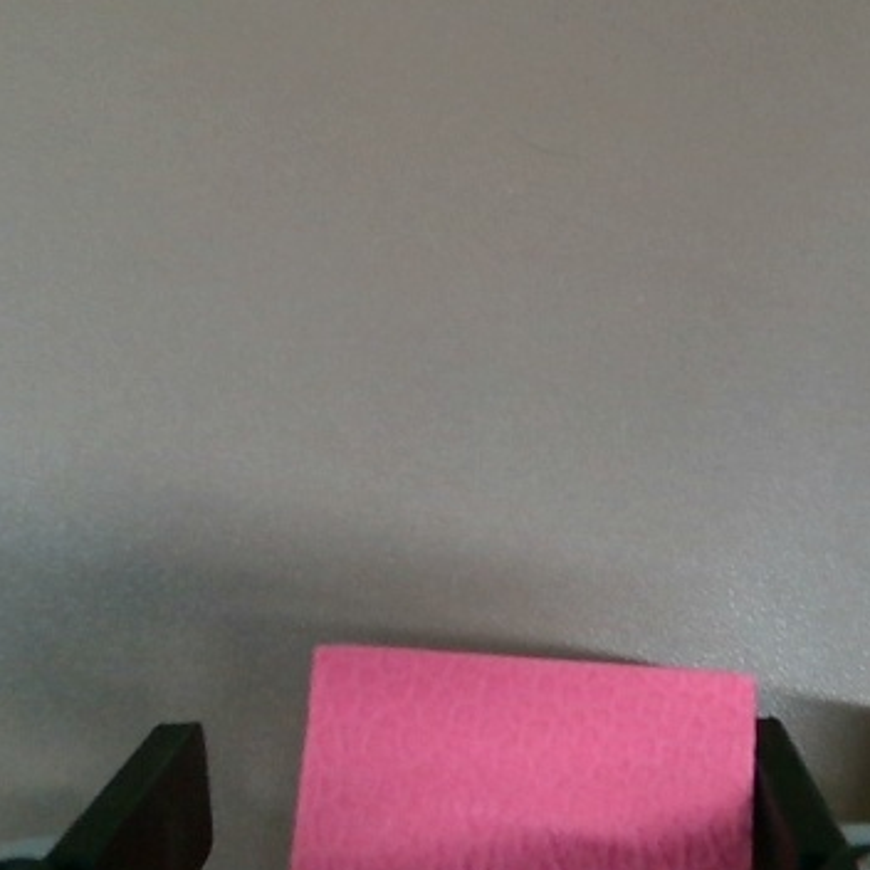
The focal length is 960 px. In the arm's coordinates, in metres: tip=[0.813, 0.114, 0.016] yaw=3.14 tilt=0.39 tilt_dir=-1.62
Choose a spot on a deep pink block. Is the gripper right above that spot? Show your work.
Deep pink block: pixel (532, 821)
Spot straight below the gripper: (471, 742)
Gap right in the picture ≈ 0.010 m
Gap up in the picture ≈ -0.007 m
Picture right, in the arm's axes = (cos(yaw), sin(yaw)) = (cos(3.14), sin(3.14)) = (-1.000, 0.002)
Picture up, in the arm's axes = (-sin(yaw), cos(yaw)) = (-0.002, -1.000)
Move = gap right * picture right + gap up * picture up = 0.010 * (-1.000, 0.002) + (-0.007) * (-0.002, -1.000) = (-0.010, 0.007) m
Target = tip + move = (0.813, 0.114) + (-0.010, 0.007) = (0.803, 0.121) m
Length of the move = sqrt((-0.010)^2 + 0.007^2) = 0.012 m
Lined up (within 0.02 m)? 0.012 < 0.02, so yes
